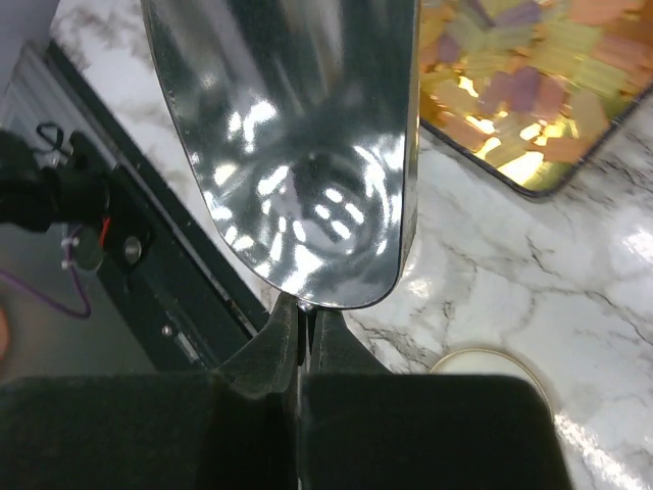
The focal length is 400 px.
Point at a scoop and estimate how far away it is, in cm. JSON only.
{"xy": [291, 94], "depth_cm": 9.8}
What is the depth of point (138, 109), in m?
0.453
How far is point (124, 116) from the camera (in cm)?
46.6
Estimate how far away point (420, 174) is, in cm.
29.7
